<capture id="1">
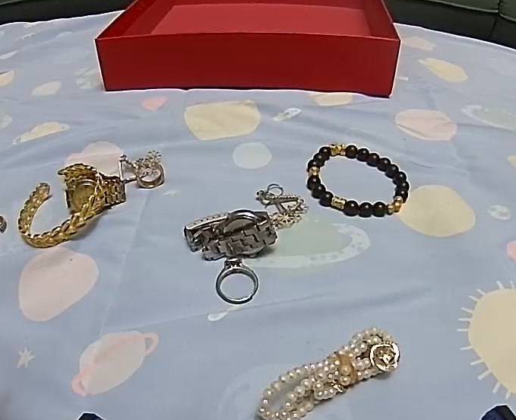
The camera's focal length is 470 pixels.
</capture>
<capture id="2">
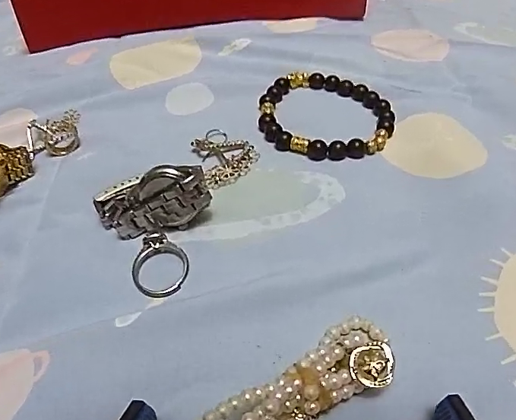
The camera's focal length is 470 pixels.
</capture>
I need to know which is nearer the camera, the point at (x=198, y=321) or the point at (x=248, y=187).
It looks like the point at (x=198, y=321) is nearer.
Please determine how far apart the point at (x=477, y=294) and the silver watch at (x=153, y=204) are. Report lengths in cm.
~11.3 cm
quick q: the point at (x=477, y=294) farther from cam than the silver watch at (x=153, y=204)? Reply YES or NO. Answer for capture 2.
NO
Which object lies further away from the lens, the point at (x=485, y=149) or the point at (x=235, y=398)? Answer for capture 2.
That's the point at (x=485, y=149).
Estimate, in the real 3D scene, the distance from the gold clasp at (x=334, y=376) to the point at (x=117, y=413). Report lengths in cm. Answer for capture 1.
Straight line: 9.0 cm.
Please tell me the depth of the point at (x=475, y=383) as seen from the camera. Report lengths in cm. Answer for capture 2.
It's about 11.6 cm away.
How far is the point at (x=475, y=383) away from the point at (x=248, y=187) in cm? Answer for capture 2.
Just about 10.8 cm.
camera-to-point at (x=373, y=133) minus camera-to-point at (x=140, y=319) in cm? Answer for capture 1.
Estimated 10.9 cm.
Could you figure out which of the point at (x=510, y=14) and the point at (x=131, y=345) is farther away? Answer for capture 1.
The point at (x=510, y=14), it's more distant.
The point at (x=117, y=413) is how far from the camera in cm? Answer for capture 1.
Estimated at 17.1 cm.
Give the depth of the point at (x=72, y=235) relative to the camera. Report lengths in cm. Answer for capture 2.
Depth: 17.2 cm.
